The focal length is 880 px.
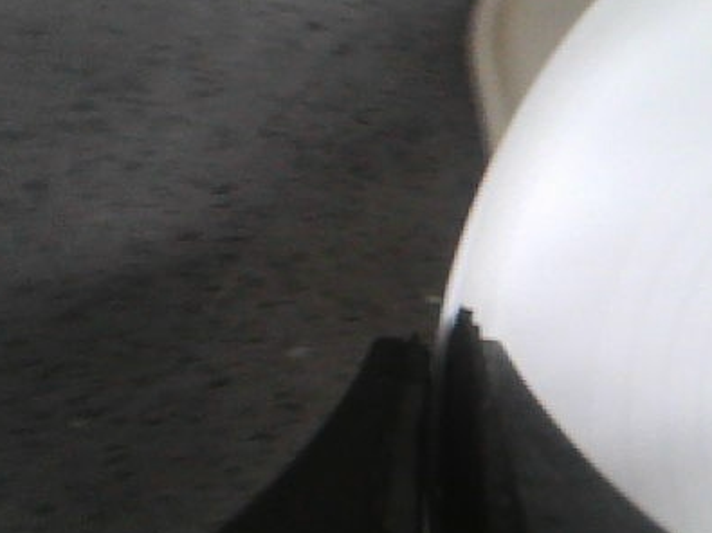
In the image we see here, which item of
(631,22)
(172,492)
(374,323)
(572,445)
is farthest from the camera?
(374,323)

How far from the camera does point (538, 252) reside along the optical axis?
0.154m

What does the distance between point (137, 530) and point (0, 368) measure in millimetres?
43

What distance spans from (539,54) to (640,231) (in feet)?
0.312

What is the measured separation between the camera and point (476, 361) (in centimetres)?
11.0

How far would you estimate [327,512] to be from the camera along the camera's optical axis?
7.9 centimetres

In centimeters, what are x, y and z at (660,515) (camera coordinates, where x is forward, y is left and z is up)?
(16.0, -5.5, -4.5)

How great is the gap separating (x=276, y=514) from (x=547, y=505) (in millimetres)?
24

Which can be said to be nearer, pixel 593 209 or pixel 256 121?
pixel 593 209

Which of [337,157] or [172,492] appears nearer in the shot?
[172,492]

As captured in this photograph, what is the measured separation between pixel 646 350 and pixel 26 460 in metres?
0.123

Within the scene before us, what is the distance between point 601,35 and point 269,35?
3.71 inches

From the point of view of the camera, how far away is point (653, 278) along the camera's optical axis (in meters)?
0.160

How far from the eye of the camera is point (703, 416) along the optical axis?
0.162m

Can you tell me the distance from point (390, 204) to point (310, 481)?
14.1 cm

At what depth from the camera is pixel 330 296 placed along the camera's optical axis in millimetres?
213

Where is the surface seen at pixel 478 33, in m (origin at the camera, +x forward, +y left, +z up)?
(0.231, -0.033, 0.063)

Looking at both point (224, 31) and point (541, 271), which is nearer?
point (541, 271)

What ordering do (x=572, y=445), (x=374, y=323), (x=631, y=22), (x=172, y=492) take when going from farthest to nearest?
(x=374, y=323) > (x=172, y=492) > (x=631, y=22) > (x=572, y=445)

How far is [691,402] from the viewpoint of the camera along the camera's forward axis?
16.2 cm

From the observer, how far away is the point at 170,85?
209mm

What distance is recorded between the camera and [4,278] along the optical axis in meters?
0.191

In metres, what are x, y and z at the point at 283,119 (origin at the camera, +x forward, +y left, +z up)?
(0.216, 0.018, 0.036)
